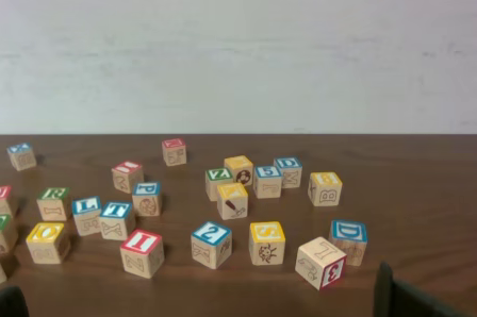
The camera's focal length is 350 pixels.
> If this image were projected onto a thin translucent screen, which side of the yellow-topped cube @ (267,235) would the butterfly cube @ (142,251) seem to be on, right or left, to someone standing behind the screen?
right
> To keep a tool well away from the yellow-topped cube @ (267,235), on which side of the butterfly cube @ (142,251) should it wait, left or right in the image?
left
